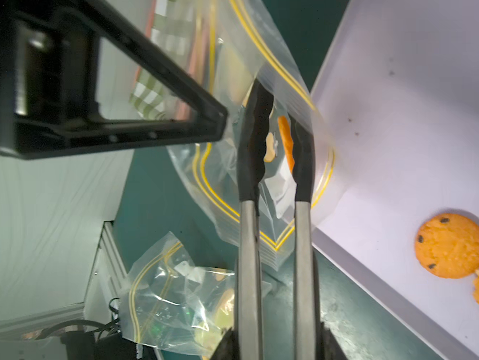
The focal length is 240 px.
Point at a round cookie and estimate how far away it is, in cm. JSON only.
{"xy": [450, 237], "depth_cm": 16.9}
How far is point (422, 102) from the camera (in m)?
0.188
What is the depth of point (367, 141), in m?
0.214
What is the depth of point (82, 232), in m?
0.602
